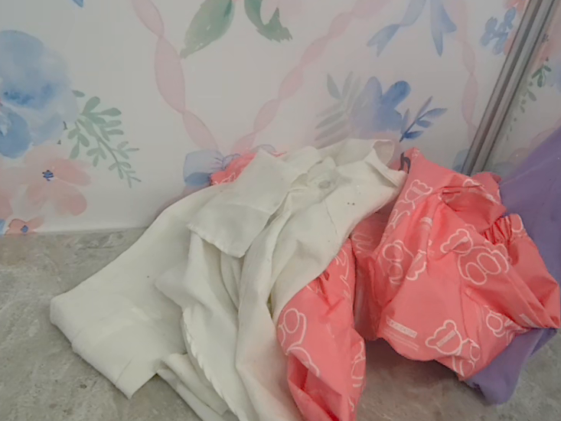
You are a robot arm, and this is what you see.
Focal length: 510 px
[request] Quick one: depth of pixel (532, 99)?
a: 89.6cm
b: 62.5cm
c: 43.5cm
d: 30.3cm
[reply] a
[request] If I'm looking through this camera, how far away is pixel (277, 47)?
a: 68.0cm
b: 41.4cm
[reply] a
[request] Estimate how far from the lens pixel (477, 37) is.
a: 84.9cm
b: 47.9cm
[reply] a
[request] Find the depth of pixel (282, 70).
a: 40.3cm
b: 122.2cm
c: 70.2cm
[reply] c
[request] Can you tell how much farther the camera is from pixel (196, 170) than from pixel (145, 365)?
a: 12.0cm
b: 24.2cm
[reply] b
